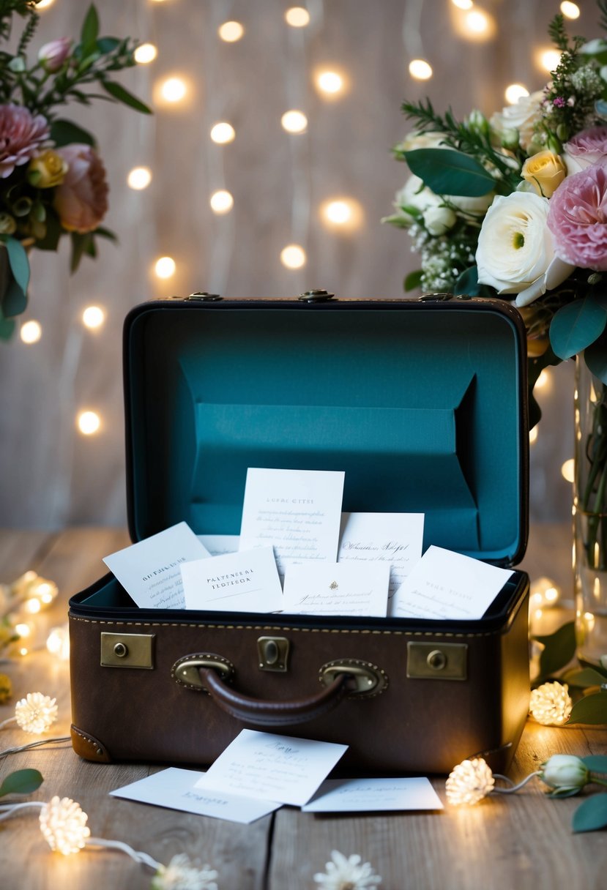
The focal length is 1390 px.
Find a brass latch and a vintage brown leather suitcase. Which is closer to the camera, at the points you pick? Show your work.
Brass latch: at (437, 660), depth ≈ 108.9 cm
Vintage brown leather suitcase: at (390, 452), depth ≈ 128.6 cm
Comparison: 108.9 < 128.6
Answer: brass latch
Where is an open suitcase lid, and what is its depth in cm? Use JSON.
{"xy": [330, 412], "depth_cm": 130.3}
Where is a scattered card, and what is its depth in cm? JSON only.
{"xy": [193, 798], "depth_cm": 108.5}
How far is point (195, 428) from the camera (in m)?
1.339
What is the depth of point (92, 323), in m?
1.742
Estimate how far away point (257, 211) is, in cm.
169.9
